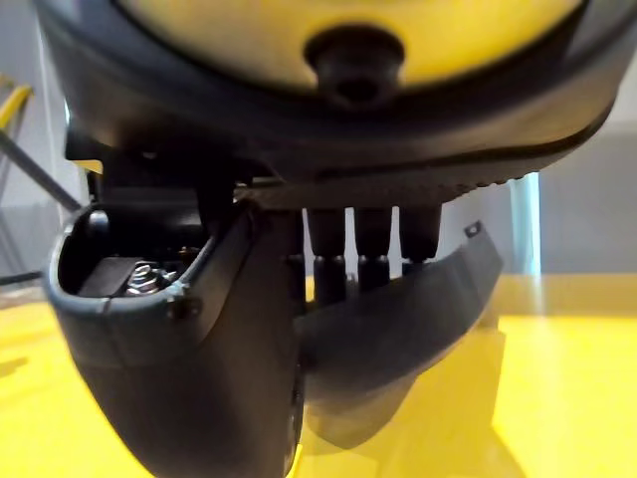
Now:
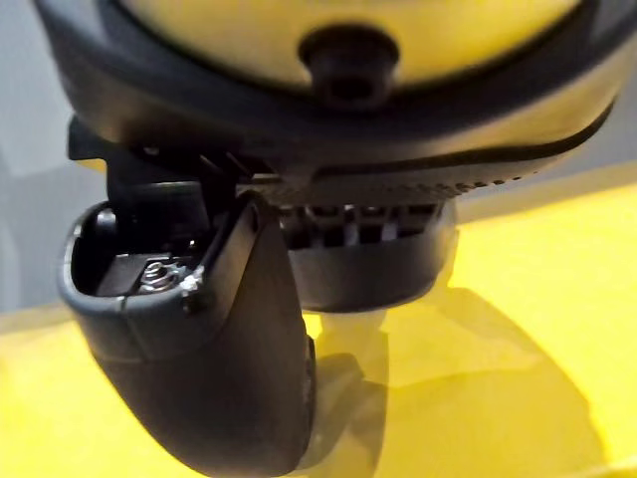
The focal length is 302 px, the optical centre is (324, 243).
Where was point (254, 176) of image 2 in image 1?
on the gripper
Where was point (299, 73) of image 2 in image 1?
moved
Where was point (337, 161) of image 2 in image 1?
on the gripper
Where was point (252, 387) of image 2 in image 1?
on the gripper
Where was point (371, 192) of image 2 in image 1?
on the gripper
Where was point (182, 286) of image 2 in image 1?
moved
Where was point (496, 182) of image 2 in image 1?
on the gripper
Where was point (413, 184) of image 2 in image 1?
on the gripper
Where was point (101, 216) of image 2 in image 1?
on the gripper
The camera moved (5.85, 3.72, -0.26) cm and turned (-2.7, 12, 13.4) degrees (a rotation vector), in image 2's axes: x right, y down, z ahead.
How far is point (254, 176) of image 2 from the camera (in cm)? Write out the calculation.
Same point in image 1: it moves with the camera, so can't triangulate
Estimated depth ≈ 5.9 cm
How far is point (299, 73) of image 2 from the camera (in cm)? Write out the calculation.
Same point in image 1: it moved, so can't triangulate
Estimated depth ≈ 4.3 cm
